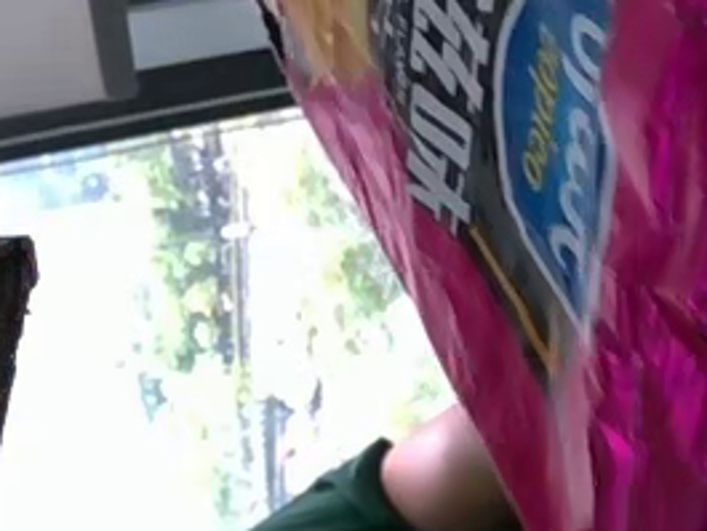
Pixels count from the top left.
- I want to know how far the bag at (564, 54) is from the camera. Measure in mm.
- 95 mm
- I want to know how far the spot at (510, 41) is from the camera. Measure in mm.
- 107 mm
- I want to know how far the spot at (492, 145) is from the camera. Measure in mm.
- 123 mm
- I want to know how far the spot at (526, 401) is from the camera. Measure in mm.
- 121 mm
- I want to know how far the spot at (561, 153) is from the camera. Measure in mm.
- 103 mm
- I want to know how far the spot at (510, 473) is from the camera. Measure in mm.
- 131 mm
